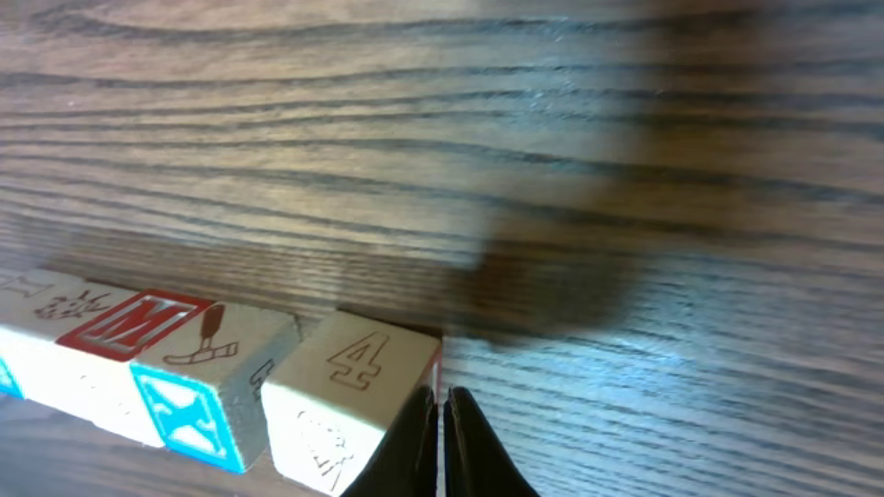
Q1. Before approaching the white ice-cream block at (x=336, y=391), how far must I move horizontally and vertically to be lined up?
Options: left by 0.021 m; up by 0.005 m | right by 0.021 m; up by 0.005 m
A1. left by 0.021 m; up by 0.005 m

Q2. Compute the distance between the fingertips and the blue-sided block at (x=183, y=402).
Options: 0.042 m | 0.027 m | 0.064 m | 0.018 m
A2. 0.064 m

